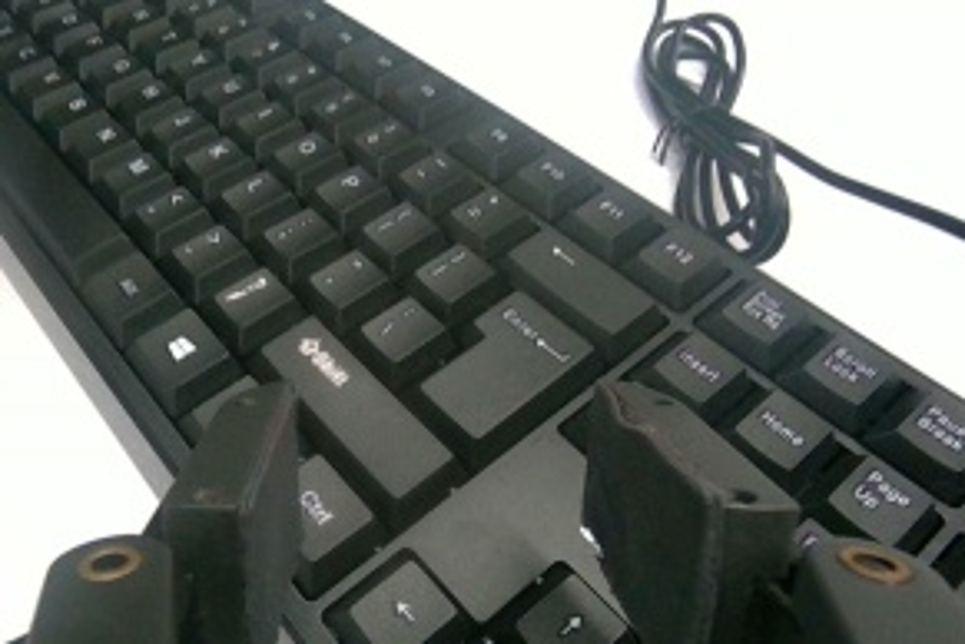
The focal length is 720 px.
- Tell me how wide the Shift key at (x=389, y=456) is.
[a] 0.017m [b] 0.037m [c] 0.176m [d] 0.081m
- [a]
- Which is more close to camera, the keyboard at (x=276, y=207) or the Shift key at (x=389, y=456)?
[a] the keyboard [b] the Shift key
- [b]
